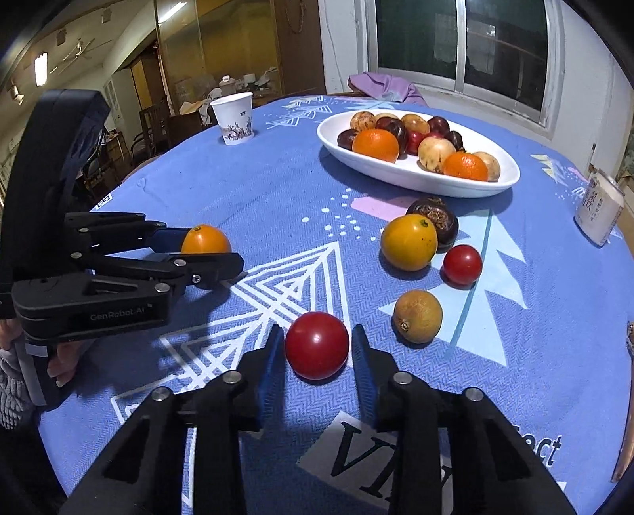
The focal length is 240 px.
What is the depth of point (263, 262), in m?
0.17
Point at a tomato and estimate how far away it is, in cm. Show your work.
Pixel: (317, 345)
Edge pixels: (285, 346), (349, 346)
Apparent size = 349 - 285 = 64 px
Actual size: about 3.0 cm
Distance = focal length * actual size / apparent size = 240 * 3.0 / 64 = 11.2 cm
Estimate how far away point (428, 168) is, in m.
0.23
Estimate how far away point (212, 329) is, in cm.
14.0
